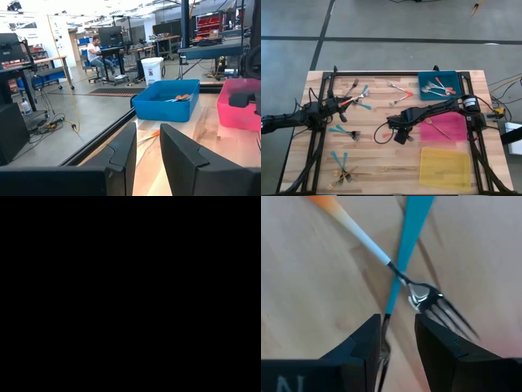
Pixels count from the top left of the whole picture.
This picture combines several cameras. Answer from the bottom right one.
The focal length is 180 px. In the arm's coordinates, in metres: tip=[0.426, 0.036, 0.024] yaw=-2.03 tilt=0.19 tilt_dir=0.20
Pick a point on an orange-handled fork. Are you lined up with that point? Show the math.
Orange-handled fork: pixel (375, 250)
Going straight down, the gripper lands at: (402, 311)
Gap right in the image ≈ -0.020 m
Gap up in the image ≈ 0.045 m
Image right, in the arm's axes = (cos(yaw), sin(yaw)) = (cos(-2.03), sin(-2.03)) = (-0.443, -0.896)
Image up, in the arm's axes = (-sin(yaw), cos(yaw)) = (0.896, -0.443)
Move = gap right × image right + gap up × image up = -0.020 × (-0.443, -0.896) + 0.045 × (0.896, -0.443) = (0.049, -0.002) m
New position = tip + move = (0.426, 0.036) + (0.049, -0.002) = (0.475, 0.034) m
Distance to move = √(0.049² + (-0.002)²) = 0.049 m
Lined up (within 0.02 m)? 0.049 ≥ 0.02, so no
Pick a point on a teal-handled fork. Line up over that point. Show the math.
Teal-handled fork: pixel (403, 248)
Going straight down, the gripper lands at: (402, 311)
Gap right in the image ≈ -0.001 m
Gap up in the image ≈ 0.047 m
Image right, in the arm's axes = (cos(yaw), sin(yaw)) = (cos(-2.03), sin(-2.03)) = (-0.443, -0.896)
Image up, in the arm's axes = (-sin(yaw), cos(yaw)) = (0.896, -0.443)
Move = gap right × image right + gap up × image up = -0.001 × (-0.443, -0.896) + 0.047 × (0.896, -0.443) = (0.043, -0.020) m
New position = tip + move = (0.426, 0.036) + (0.043, -0.020) = (0.469, 0.016) m
Distance to move = √(0.043² + (-0.020)²) = 0.047 m
Lined up before the move (within 0.02 m)? 0.047 ≥ 0.02, so no
